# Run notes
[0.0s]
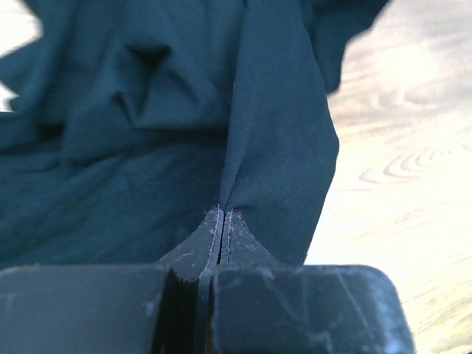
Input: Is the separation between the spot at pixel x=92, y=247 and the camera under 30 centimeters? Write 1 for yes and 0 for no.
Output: 1
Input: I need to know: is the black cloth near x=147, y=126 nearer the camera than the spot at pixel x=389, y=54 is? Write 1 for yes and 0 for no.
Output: 1
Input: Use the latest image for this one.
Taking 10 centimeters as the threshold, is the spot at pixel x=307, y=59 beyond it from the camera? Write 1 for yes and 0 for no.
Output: 1
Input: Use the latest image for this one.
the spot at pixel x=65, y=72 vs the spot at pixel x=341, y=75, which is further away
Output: The spot at pixel x=341, y=75.
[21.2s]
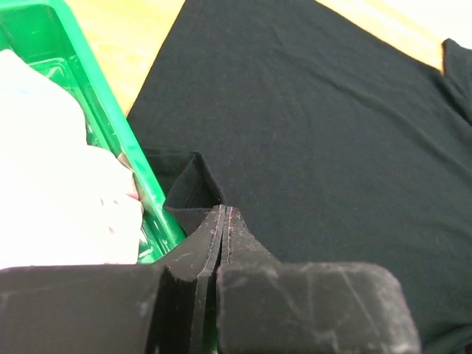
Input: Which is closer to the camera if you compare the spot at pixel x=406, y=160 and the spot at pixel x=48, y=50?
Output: The spot at pixel x=48, y=50.
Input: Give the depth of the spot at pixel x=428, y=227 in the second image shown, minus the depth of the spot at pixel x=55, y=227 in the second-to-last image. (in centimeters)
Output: 15.7 centimeters.
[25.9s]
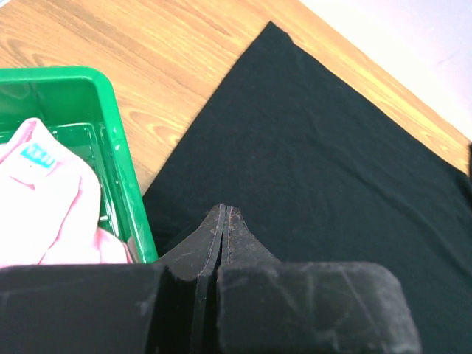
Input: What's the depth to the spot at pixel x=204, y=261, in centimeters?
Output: 8.0 centimeters.
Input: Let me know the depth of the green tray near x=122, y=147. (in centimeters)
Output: 20.1 centimeters.
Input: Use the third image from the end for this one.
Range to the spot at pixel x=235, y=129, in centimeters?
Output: 20.6 centimeters.
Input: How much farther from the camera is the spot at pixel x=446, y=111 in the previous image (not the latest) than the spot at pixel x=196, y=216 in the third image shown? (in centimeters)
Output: 17.7 centimeters.
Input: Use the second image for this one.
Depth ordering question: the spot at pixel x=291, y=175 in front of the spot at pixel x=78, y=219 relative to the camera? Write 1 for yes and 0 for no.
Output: 0
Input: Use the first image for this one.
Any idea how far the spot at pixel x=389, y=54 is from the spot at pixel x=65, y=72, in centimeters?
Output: 31.9 centimeters.
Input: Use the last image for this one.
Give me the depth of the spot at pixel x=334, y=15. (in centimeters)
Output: 43.9 centimeters.
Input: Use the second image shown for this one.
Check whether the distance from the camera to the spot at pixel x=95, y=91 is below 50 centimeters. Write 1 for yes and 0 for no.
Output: 1
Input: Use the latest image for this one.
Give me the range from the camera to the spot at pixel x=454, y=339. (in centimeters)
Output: 34.5 centimeters.
